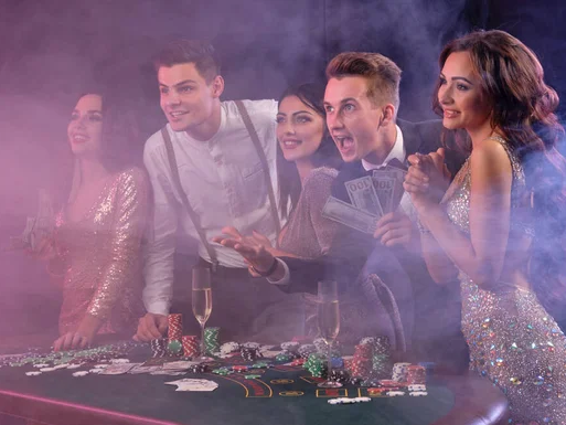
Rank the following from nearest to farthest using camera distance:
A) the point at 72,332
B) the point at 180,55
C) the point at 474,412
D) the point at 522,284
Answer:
the point at 474,412
the point at 522,284
the point at 72,332
the point at 180,55

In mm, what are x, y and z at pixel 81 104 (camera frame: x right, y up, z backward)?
(-1099, 589, -3791)

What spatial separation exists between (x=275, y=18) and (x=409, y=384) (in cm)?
224

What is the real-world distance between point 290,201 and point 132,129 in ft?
3.20

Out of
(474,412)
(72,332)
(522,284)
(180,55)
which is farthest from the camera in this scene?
(180,55)

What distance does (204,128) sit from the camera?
3.50 metres

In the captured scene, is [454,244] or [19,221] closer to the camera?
[454,244]

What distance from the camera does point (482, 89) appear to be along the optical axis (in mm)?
2531

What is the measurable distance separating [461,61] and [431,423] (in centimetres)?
153

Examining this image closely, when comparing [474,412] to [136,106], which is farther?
[136,106]

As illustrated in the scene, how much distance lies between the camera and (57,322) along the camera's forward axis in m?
3.83

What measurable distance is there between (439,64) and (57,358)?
181cm

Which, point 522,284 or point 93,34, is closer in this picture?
point 522,284

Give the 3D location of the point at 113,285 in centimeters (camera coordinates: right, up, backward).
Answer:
(-86, -37, -352)

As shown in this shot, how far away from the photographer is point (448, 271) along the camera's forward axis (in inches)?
111

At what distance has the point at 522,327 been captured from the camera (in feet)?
7.18

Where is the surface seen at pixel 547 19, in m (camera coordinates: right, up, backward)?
(1.05, 0.76, -2.72)

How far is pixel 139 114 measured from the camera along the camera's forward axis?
3.65 metres

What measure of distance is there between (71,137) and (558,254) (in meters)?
2.57

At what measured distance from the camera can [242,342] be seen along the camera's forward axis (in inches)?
108

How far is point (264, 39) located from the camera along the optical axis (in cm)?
353

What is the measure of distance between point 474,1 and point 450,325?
52.9 inches

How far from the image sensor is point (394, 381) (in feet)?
6.27
